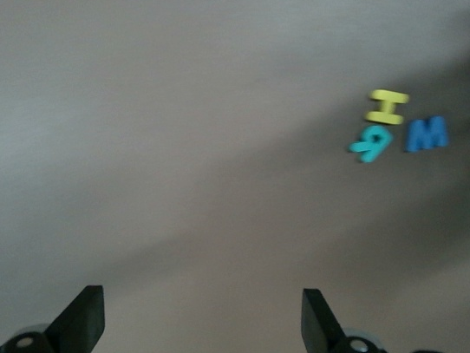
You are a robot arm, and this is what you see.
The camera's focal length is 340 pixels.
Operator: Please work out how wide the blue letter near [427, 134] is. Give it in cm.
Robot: ~2.8 centimeters.
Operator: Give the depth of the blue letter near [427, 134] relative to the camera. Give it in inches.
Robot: ~12.9 inches.
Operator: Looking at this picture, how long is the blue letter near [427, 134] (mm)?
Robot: ~40 millimeters.
